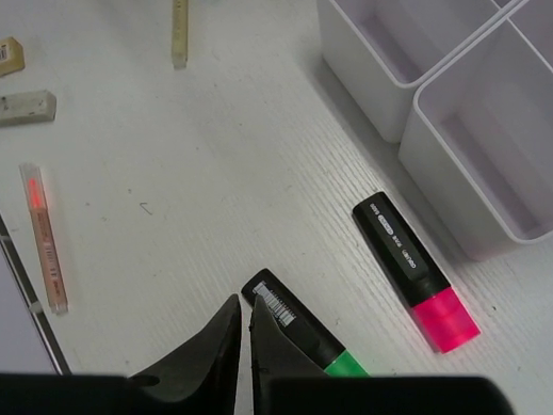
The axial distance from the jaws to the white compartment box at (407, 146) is 5.1 inches.
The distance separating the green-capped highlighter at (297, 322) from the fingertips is 4.6 inches.
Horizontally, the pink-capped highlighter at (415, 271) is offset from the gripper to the right.
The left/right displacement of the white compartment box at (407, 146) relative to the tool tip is 3.6 inches right.
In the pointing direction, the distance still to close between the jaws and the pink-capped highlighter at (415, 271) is 2.8 inches.
